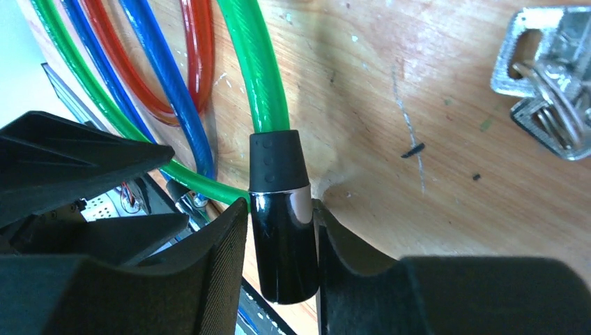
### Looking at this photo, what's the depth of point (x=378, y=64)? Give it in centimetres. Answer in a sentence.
The camera is separated from point (x=378, y=64) by 9.5 cm.

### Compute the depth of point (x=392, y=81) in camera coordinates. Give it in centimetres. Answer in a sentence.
Along the camera's viewing axis, point (x=392, y=81) is 9.4 cm out.

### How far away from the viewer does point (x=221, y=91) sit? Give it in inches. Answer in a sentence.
From where the picture was taken, point (x=221, y=91) is about 6.6 in away.

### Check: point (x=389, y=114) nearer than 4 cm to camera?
No.

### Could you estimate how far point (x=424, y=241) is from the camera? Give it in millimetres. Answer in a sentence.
Point (x=424, y=241) has a depth from the camera of 115 mm.

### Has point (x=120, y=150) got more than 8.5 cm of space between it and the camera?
Yes.

